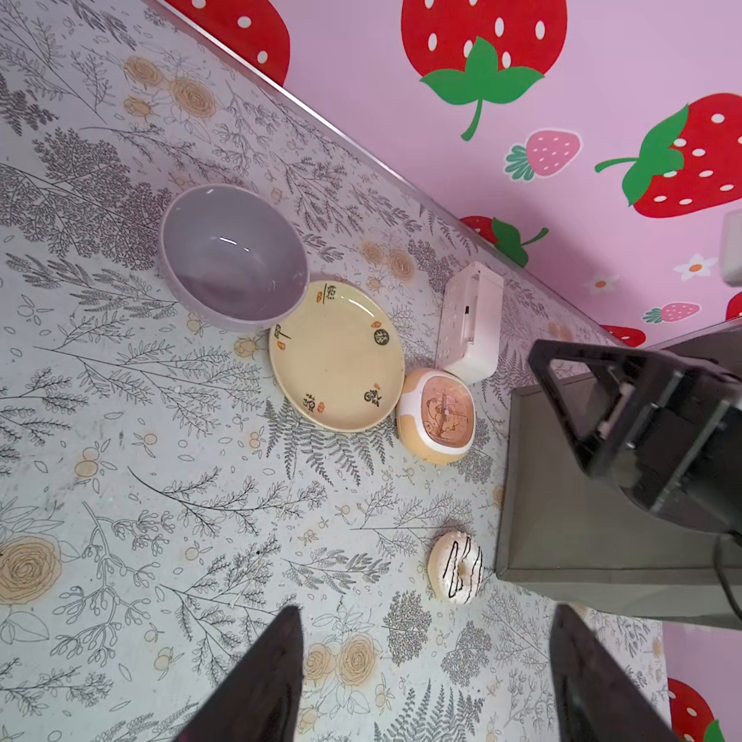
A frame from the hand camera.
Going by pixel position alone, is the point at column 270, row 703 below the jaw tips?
Yes.
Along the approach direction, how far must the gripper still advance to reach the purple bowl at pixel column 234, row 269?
The purple bowl at pixel column 234, row 269: 12.7 inches.
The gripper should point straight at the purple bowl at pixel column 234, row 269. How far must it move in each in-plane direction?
Jog 7.2 inches to the left and 0.2 inches up.
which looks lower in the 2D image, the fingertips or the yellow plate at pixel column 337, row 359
The fingertips are lower in the 2D image.
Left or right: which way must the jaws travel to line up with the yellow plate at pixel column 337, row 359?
Confirmed: left.
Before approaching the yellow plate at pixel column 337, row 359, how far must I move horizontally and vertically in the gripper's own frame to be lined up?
To line the gripper up with the yellow plate at pixel column 337, row 359 in its own frame, it should move 3.9 inches to the left and 3.4 inches down.
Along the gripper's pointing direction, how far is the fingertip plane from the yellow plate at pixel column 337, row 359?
Close to 13.2 inches.
